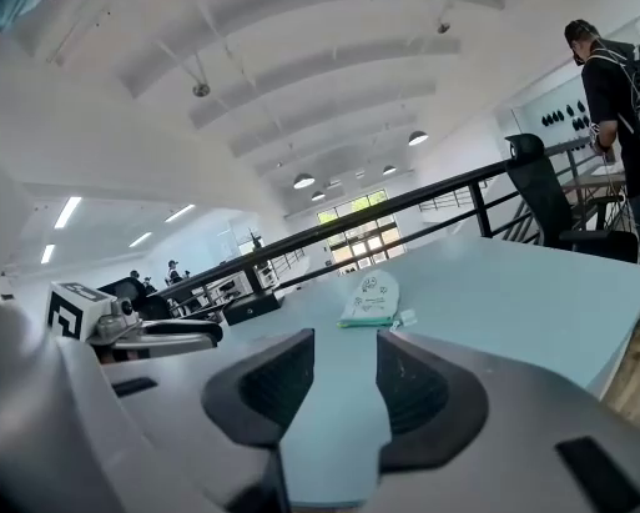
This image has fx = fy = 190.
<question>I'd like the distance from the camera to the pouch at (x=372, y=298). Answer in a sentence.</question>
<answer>From the lens, the pouch at (x=372, y=298) is about 0.483 m away.</answer>
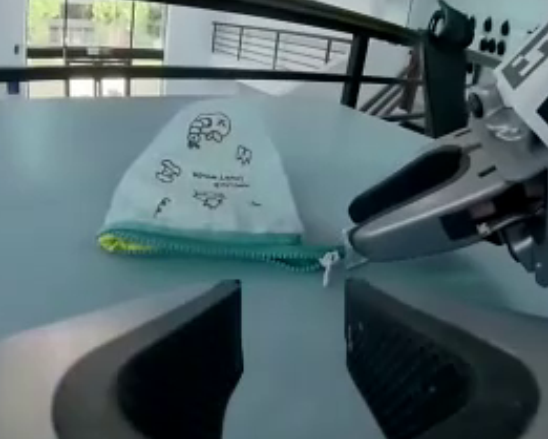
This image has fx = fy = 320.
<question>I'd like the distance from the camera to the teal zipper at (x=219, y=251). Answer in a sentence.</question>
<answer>From the lens, the teal zipper at (x=219, y=251) is about 0.243 m away.</answer>
